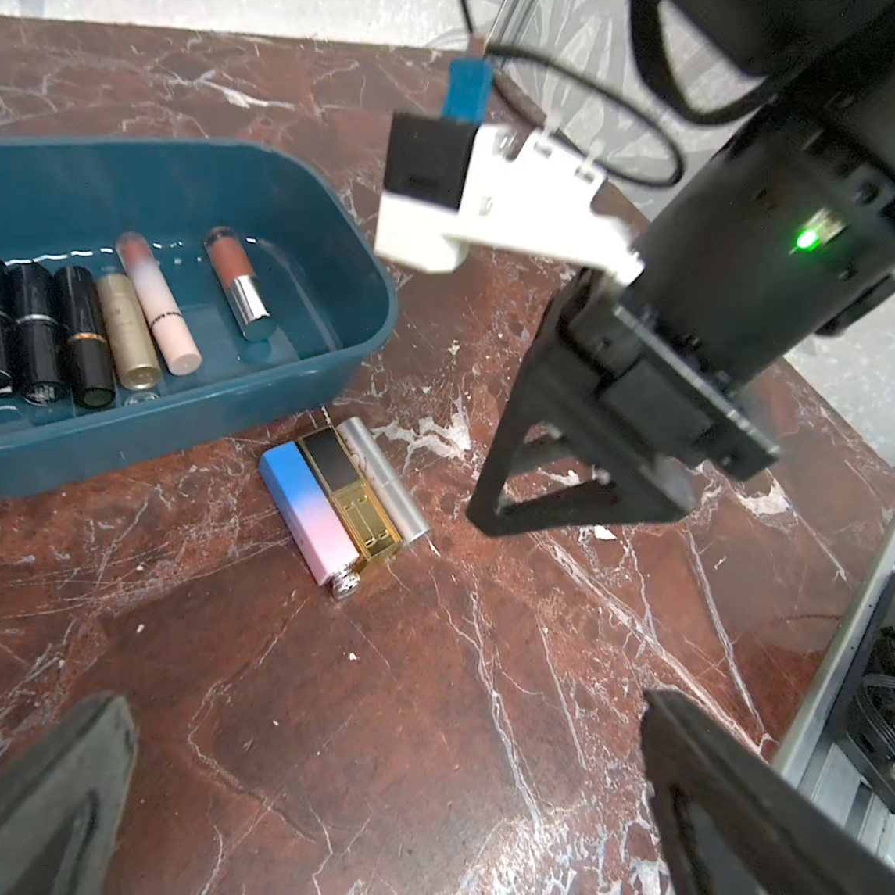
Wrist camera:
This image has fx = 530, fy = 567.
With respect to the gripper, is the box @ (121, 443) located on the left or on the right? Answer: Left.
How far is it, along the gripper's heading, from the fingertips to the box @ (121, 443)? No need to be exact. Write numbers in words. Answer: One hundred thirty-nine millimetres.
